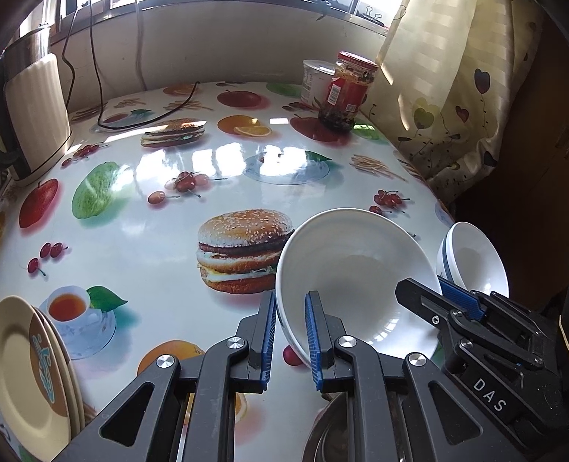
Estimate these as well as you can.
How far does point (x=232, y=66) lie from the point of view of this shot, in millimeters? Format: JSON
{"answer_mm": 413}
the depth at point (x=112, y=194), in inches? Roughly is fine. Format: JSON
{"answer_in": 8}
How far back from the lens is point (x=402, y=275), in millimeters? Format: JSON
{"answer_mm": 148}
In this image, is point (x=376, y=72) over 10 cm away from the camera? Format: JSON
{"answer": true}
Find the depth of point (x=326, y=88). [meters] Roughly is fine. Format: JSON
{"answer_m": 0.34}
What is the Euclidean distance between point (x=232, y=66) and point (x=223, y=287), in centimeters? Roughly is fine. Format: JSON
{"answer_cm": 49}
